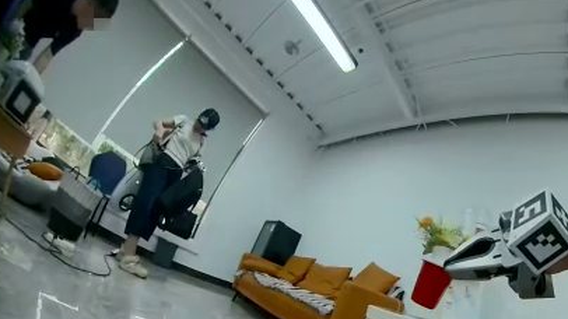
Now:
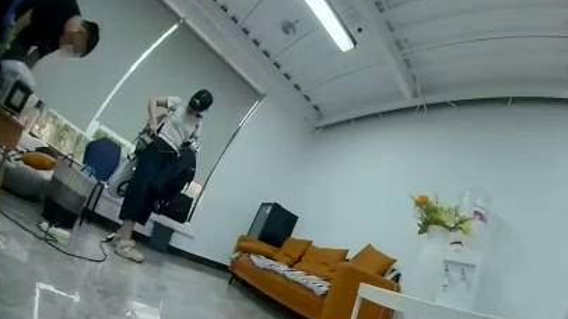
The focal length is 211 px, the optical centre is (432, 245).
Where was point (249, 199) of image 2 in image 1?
[253, 216]
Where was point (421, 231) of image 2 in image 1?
[426, 252]
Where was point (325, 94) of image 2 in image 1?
[327, 113]
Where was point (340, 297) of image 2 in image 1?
[345, 316]
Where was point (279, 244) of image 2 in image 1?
[282, 262]
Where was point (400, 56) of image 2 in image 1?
[400, 76]
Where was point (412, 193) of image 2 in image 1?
[416, 215]
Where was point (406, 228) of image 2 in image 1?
[410, 249]
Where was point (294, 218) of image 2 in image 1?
[297, 236]
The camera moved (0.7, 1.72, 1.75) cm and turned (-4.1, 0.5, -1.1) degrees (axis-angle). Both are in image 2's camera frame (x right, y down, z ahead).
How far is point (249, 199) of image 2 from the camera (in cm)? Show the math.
Match in image 1: (253, 216)
Lens distortion: too large to triangulate
Depth ≈ 243.7 cm
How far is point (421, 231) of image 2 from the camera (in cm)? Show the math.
Match in image 1: (426, 252)
Lens distortion: small
With the camera's turn undone = (426, 252) rotated by (4.1, -0.5, 1.1) degrees = (424, 237)
Parallax in y = 237 − 231 = 6 px, too small to triangulate
Depth ≈ 71.2 cm
